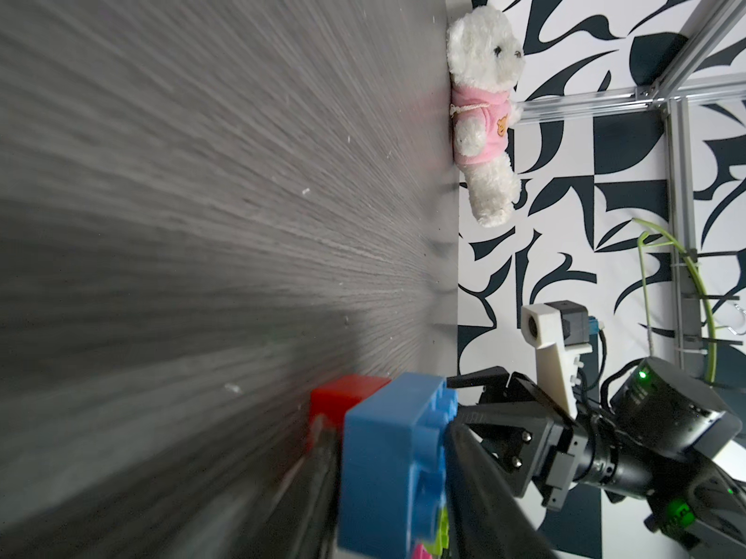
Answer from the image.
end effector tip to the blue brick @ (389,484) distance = 24 mm
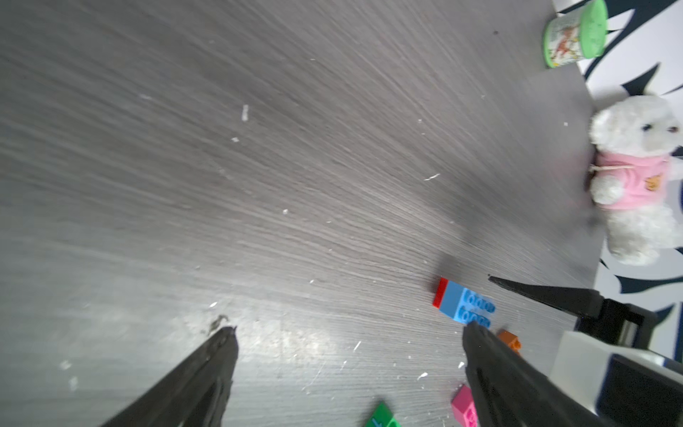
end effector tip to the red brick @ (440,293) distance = 200 mm
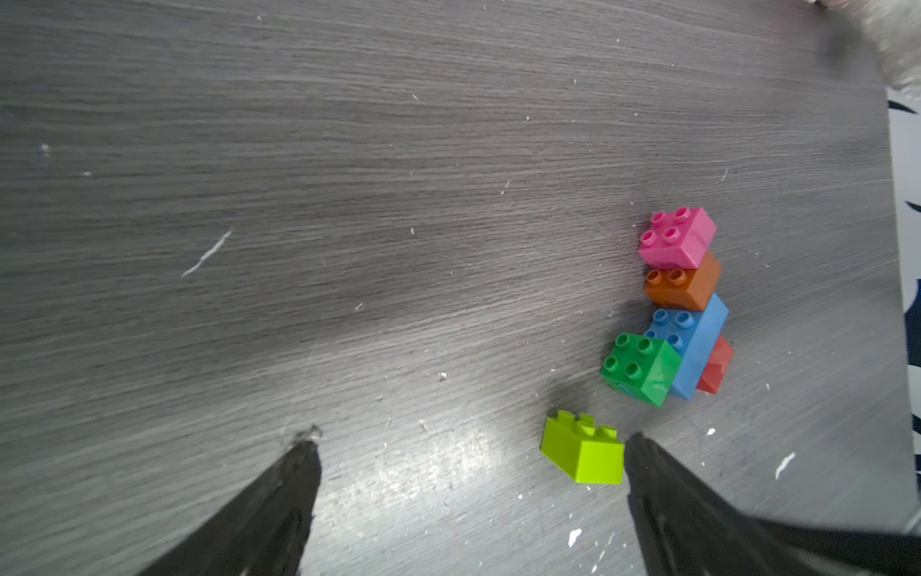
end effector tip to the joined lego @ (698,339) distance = 170 mm
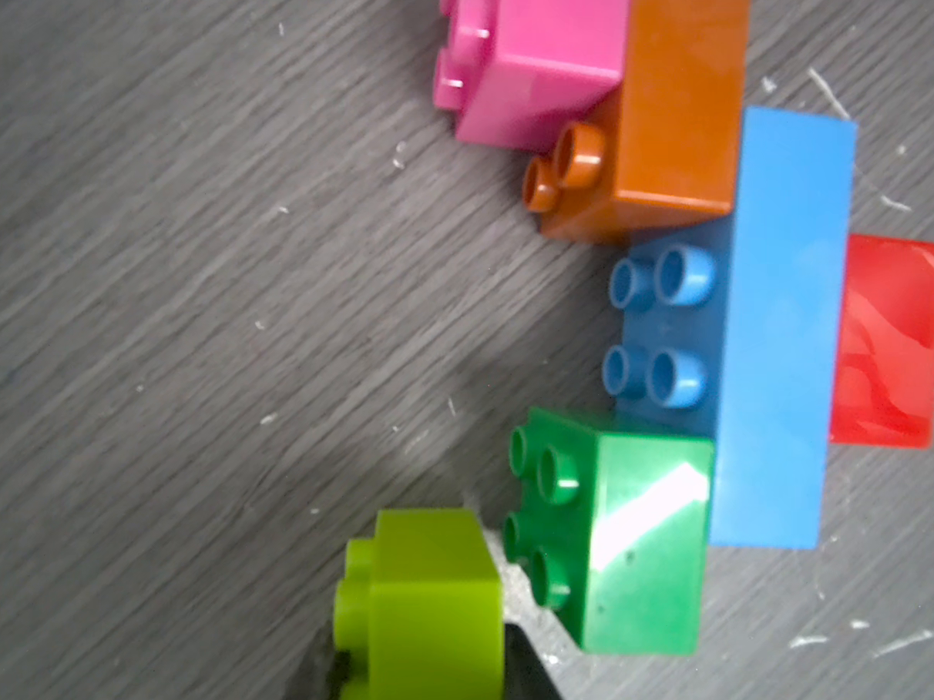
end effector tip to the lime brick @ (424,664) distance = 24 mm
